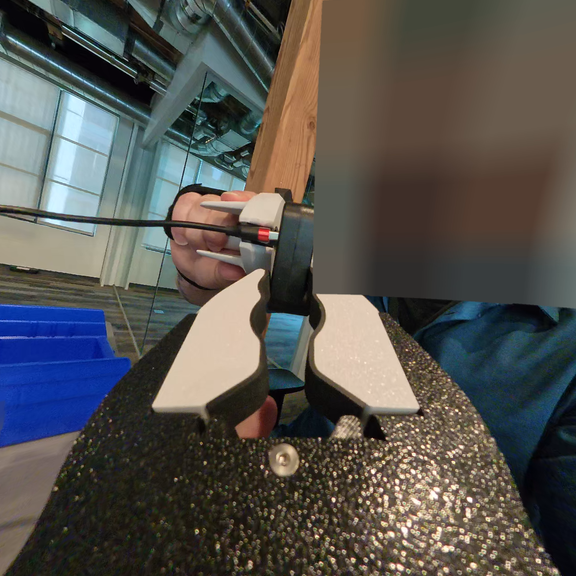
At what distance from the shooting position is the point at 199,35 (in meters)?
2.04

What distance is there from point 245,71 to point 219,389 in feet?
9.06

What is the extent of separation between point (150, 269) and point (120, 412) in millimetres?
5353

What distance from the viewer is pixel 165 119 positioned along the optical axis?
9.761 feet

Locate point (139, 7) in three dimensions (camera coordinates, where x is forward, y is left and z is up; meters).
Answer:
(2.015, 1.213, 2.286)

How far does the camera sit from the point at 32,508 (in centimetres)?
22.2

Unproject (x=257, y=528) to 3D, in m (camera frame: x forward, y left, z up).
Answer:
(0.040, 0.005, -0.040)

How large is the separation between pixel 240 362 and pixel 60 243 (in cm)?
537.2

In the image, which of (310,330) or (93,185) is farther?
(93,185)

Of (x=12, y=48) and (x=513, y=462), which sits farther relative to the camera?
(x=12, y=48)

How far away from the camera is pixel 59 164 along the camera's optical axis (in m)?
3.78

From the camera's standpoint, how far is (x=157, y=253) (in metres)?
4.82

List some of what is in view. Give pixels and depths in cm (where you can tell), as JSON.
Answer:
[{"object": "usb cable", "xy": [121, 221]}, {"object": "red band", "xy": [263, 235]}, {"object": "wooden post", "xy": [289, 106], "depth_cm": 85.0}, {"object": "black hub", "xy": [291, 243], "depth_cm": 12.6}, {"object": "blue bin", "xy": [51, 360]}]

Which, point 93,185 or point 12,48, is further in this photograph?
point 93,185

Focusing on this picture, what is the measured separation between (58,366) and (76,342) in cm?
21.3

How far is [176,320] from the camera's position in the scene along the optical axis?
336.6 cm

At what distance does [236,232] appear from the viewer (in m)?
0.14

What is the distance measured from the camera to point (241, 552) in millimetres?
38
